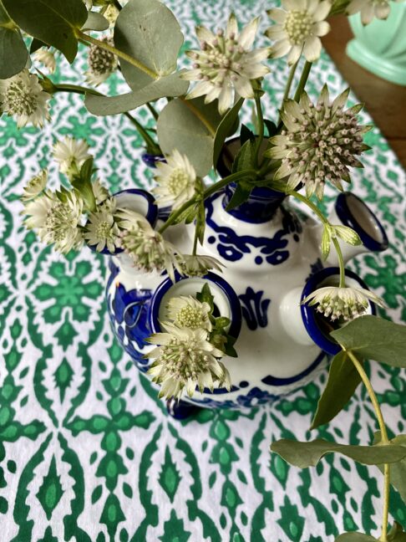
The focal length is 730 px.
Q: is the tulipière vase at (244, 290) more distant from the lens than the eucalyptus leaf at (136, 97)
A: yes
Q: Who is nearer to the camera, the spot at pixel (83, 198) or the astrantia flower at (318, 142)? Reply in plain English.
A: The nearer to the camera, of the spot at pixel (83, 198) and the astrantia flower at (318, 142), is the astrantia flower at (318, 142).
Q: Please verify whether the lens is less than 20 centimeters from the spot at pixel (241, 393).
A: no
Q: How far does the camera sit from the spot at pixel (393, 341) in cm? Reply in plain English.
A: From the lens, the spot at pixel (393, 341) is about 29.8 centimeters away.
Q: What's the depth of the spot at pixel (295, 125) in this frame in cm? Reply in plain English.
A: The image puts the spot at pixel (295, 125) at a depth of 26.4 centimeters.
Q: how far the astrantia flower at (318, 142) from the spot at pixel (241, 393)
(in cm) Reply in plain English.
A: The actual distance between the astrantia flower at (318, 142) and the spot at pixel (241, 393) is close to 15.7 centimeters.
